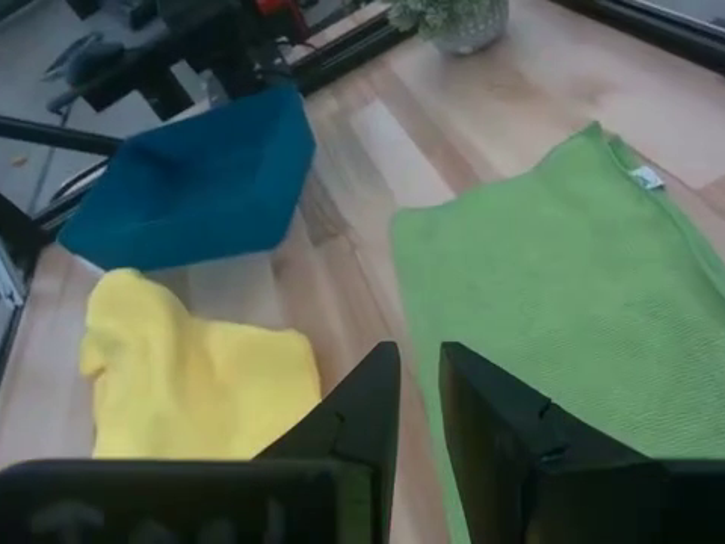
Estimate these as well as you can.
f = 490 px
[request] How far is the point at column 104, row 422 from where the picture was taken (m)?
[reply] ~0.384 metres
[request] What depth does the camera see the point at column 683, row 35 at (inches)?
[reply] ~16.1 inches
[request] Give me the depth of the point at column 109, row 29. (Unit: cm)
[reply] ~107.0 centimetres
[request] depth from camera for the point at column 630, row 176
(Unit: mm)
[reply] ~350 millimetres
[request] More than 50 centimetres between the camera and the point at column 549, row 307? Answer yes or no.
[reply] No
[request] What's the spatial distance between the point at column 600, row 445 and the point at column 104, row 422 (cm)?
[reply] ~40.9 centimetres
